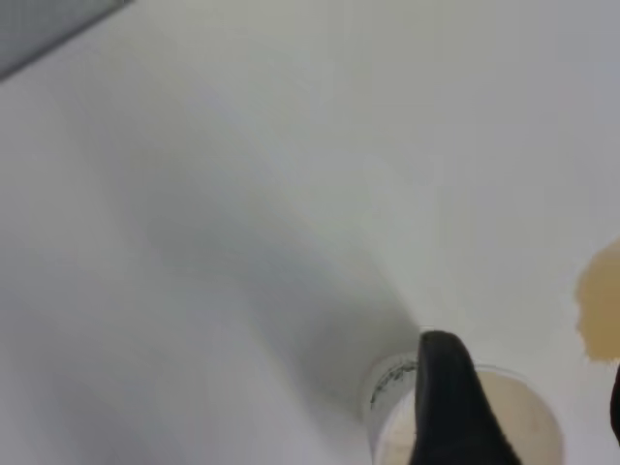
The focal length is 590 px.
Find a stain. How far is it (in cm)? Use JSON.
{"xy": [600, 310], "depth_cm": 39.7}
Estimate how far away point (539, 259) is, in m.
0.398
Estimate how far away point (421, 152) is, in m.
0.385
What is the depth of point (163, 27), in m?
0.367
